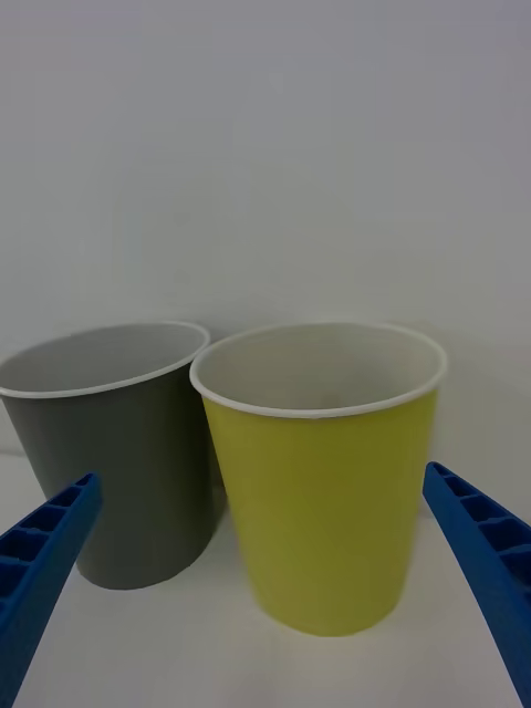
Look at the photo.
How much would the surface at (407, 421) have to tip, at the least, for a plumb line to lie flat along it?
11°

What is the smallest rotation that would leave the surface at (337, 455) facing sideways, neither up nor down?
9°

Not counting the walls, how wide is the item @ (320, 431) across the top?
19cm

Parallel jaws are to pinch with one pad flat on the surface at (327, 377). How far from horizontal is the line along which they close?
0°

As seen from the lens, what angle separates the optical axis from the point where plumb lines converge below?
70°

